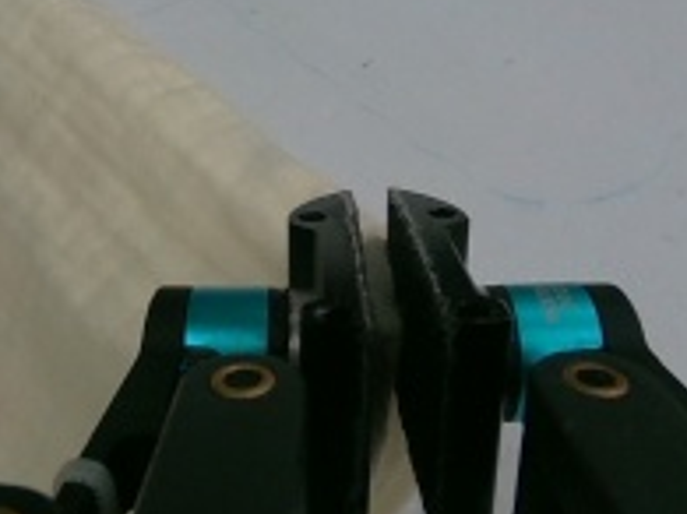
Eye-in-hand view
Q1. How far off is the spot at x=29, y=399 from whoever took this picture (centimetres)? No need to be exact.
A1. Roughly 11cm from the viewpoint.

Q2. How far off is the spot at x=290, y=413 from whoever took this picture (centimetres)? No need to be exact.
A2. Roughly 6cm from the viewpoint.

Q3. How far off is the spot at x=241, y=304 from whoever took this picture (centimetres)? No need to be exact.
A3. Roughly 8cm from the viewpoint.

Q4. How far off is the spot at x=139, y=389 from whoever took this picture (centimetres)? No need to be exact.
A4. Roughly 7cm from the viewpoint.

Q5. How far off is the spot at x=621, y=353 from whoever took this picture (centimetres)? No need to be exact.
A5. Roughly 8cm from the viewpoint.

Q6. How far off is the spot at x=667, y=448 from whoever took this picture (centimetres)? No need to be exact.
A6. Roughly 6cm from the viewpoint.

